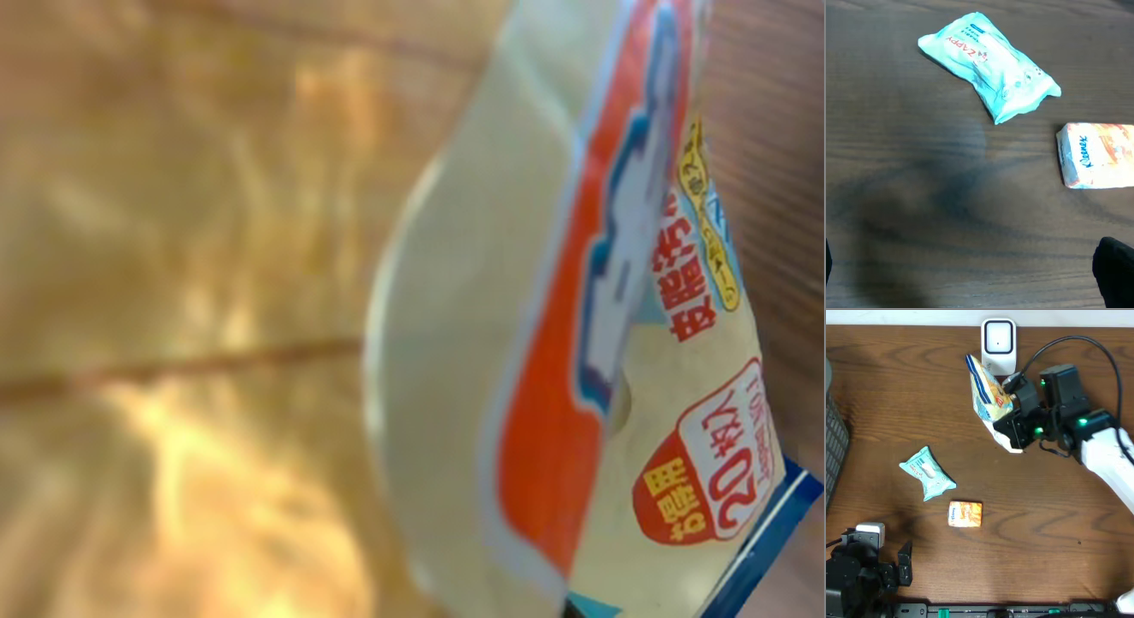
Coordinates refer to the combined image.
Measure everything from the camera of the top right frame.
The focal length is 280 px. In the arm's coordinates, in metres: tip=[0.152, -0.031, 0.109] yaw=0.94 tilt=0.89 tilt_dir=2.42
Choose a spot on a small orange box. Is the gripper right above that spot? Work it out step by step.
Small orange box: pixel (1109, 154)
Spot straight below the gripper: (938, 268)
Offset right in the image: about 0.136 m
Offset up in the image: about 0.087 m
Image right, in the arm's axes = (cos(yaw), sin(yaw)) = (cos(0.94), sin(0.94)) = (0.590, 0.808)
Image up, in the arm's axes = (-sin(yaw), cos(yaw)) = (-0.808, 0.590)
Move = offset right * image right + offset up * image up = 0.136 * (0.590, 0.808) + 0.087 * (-0.808, 0.590) = (0.010, 0.161) m
Goal = tip + move = (0.152, -0.031) + (0.010, 0.161) = (0.162, 0.130) m
Distance to move = sqrt(0.010^2 + 0.161^2) = 0.161 m
Lined up (within 0.02 m)? 0.161 >= 0.02, so no
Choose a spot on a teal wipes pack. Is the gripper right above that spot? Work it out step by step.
Teal wipes pack: pixel (989, 63)
Spot straight below the gripper: (938, 268)
Offset right in the image: about 0.037 m
Offset up in the image: about 0.166 m
Image right, in the arm's axes = (cos(yaw), sin(yaw)) = (cos(0.94), sin(0.94)) = (0.590, 0.808)
Image up, in the arm's axes = (-sin(yaw), cos(yaw)) = (-0.808, 0.590)
Move = offset right * image right + offset up * image up = 0.037 * (0.590, 0.808) + 0.166 * (-0.808, 0.590) = (-0.112, 0.128) m
Goal = tip + move = (0.152, -0.031) + (-0.112, 0.128) = (0.040, 0.097) m
Distance to move = sqrt((-0.112)^2 + 0.128^2) = 0.170 m
Lined up (within 0.02 m)? 0.170 >= 0.02, so no
